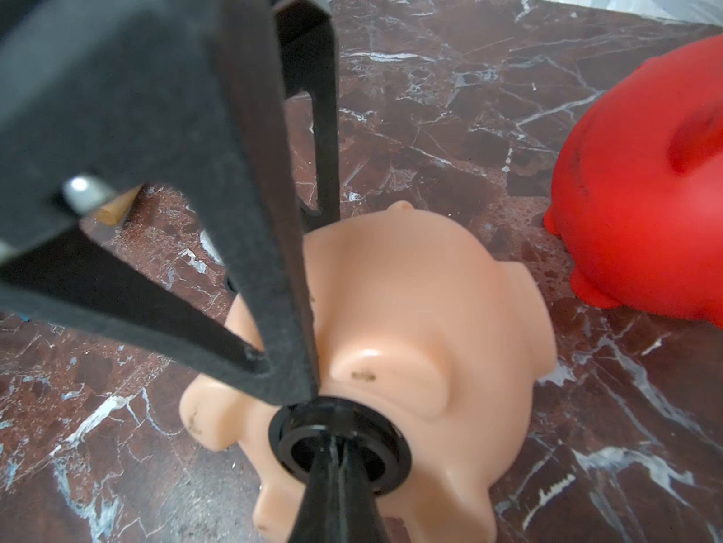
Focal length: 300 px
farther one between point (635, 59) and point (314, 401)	Point (635, 59)
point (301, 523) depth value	6.2 cm
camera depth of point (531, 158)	25.6 cm
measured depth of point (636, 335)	17.5 cm
